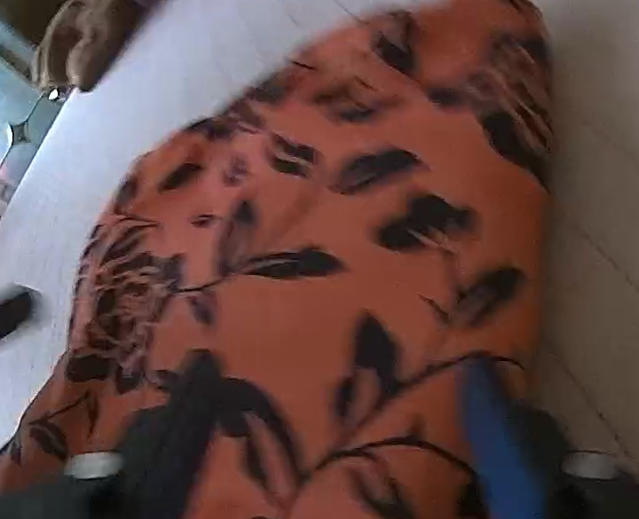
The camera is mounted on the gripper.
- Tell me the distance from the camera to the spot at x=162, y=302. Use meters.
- 0.215 meters.
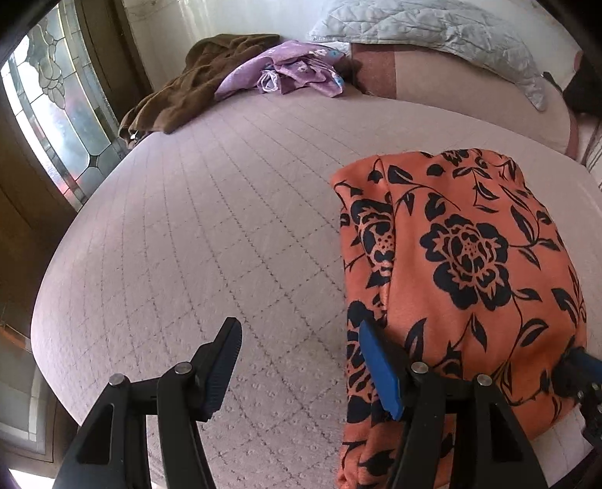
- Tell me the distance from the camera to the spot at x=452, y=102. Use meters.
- 0.411 meters.
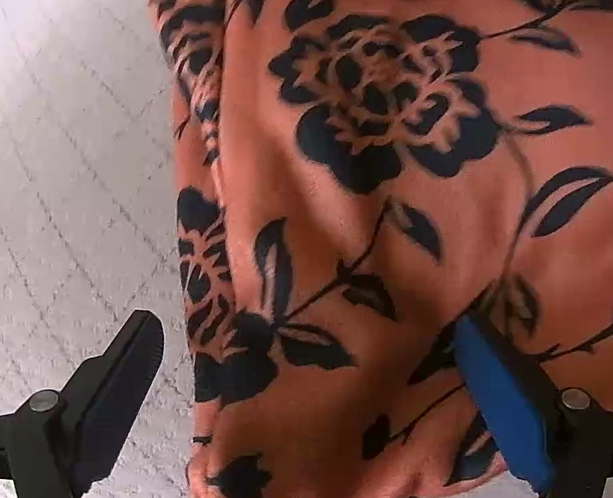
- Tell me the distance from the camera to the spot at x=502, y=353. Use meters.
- 0.088 meters.
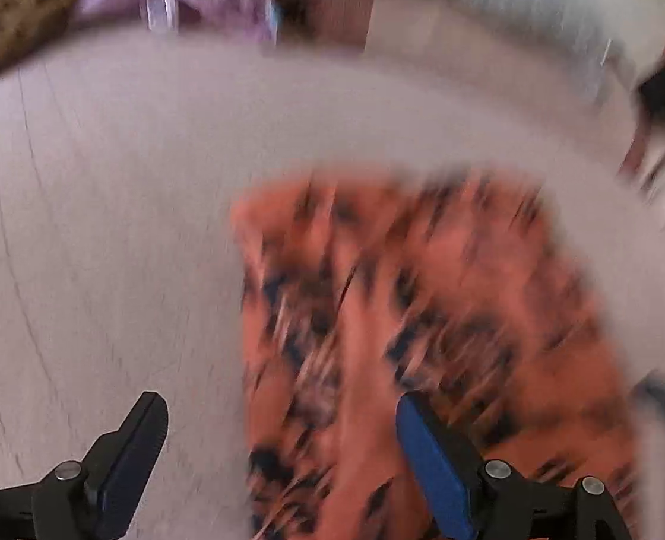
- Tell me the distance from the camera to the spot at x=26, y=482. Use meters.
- 0.097 meters.
